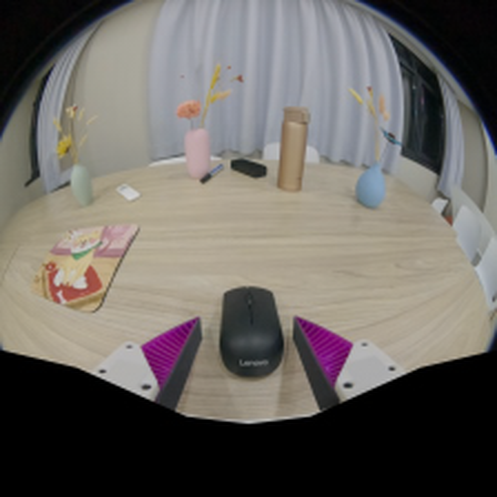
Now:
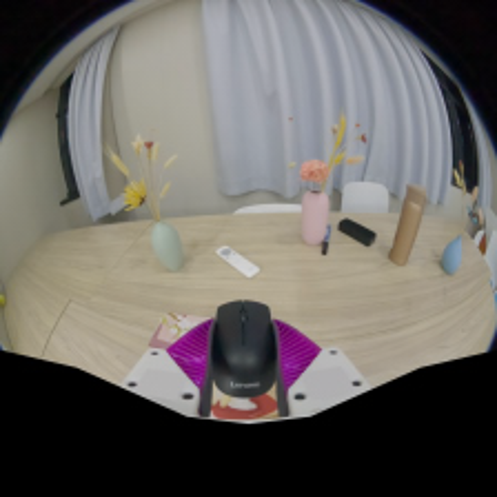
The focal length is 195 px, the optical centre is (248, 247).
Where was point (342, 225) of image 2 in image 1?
[235, 163]
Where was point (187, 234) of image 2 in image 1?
[105, 183]
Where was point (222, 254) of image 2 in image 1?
[120, 189]
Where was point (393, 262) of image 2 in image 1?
[281, 189]
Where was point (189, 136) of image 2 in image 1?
[128, 110]
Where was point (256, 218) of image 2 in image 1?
[162, 167]
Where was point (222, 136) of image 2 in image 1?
[154, 106]
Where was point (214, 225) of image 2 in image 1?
[127, 175]
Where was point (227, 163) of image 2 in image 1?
[156, 129]
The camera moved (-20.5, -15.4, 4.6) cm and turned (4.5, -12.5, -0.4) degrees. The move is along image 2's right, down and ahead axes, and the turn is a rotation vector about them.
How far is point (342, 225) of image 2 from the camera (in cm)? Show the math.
Match in image 1: (235, 163)
Lens distortion: too large to triangulate
Depth by eye ≈ 54.6 cm
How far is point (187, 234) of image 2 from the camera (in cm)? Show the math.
Match in image 1: (105, 183)
Lens distortion: too large to triangulate
Depth by eye ≈ 63.6 cm
